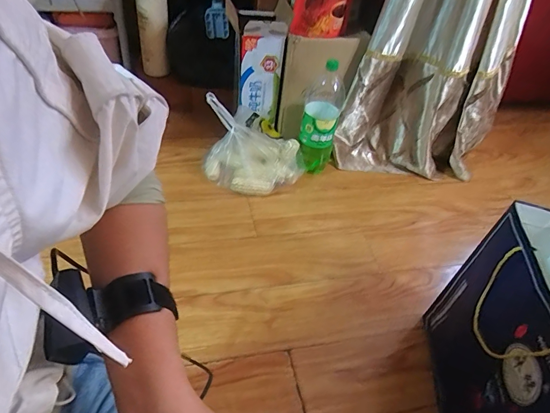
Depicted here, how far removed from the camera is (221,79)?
1.228m

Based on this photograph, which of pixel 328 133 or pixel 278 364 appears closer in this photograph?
pixel 278 364

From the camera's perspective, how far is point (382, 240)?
1034mm

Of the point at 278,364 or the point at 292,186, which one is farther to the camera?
the point at 292,186

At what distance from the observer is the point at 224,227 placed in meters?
0.996

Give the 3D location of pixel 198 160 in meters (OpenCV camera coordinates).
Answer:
(-0.234, -0.140, 1.176)

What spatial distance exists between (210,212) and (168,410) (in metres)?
0.790

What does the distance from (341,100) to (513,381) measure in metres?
0.726

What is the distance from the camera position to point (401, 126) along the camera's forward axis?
117.0 cm

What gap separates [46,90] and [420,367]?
31.72 inches

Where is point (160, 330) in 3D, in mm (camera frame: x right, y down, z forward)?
(-91, 98, 306)

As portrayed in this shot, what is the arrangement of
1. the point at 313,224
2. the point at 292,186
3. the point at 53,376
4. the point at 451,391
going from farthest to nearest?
the point at 292,186
the point at 313,224
the point at 451,391
the point at 53,376

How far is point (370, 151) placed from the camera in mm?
1230

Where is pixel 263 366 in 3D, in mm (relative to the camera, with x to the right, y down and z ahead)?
(-22, 306, 744)

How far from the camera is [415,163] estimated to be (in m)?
1.196

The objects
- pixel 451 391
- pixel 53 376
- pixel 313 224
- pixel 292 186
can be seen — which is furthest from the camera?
pixel 292 186

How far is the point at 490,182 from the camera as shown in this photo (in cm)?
130.5

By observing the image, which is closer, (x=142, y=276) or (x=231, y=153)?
(x=142, y=276)

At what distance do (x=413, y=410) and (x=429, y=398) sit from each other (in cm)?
4.1

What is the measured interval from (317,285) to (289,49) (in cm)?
62.7

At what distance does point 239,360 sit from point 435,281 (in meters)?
0.495

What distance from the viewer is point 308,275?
0.903 metres

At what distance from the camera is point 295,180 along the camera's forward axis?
1.134 meters
